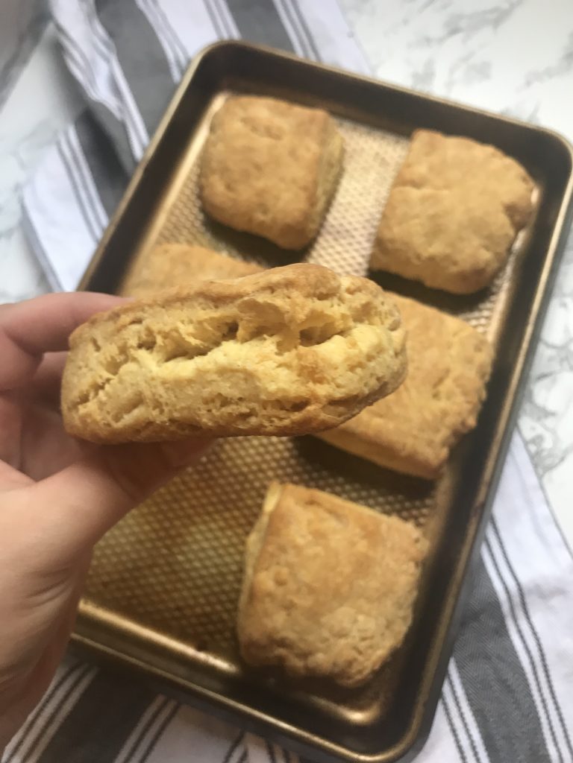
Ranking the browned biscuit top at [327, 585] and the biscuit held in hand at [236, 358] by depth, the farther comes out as the browned biscuit top.
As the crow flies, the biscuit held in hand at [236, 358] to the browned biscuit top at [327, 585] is 11.5 centimetres.
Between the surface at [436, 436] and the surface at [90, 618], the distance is 13.5 centimetres.
